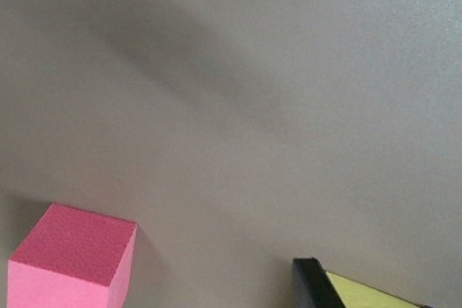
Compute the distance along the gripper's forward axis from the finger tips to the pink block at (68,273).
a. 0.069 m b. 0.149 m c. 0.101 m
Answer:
c
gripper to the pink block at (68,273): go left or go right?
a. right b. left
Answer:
b
